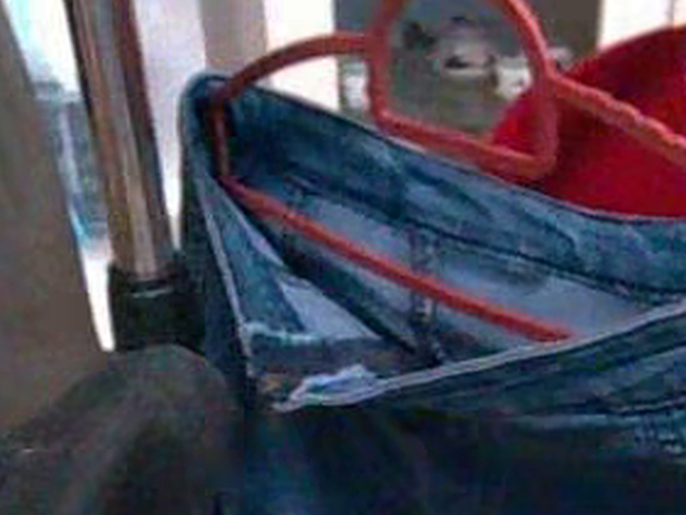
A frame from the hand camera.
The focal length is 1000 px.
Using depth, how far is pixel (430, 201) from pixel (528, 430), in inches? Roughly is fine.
approximately 5 inches
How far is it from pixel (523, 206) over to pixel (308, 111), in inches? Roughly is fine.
approximately 4 inches
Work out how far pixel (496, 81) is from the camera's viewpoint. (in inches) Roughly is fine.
approximately 39 inches
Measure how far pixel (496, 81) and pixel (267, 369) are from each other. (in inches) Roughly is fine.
approximately 28 inches
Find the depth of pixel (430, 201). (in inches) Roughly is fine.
approximately 16 inches
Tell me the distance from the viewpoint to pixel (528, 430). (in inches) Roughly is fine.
approximately 12 inches
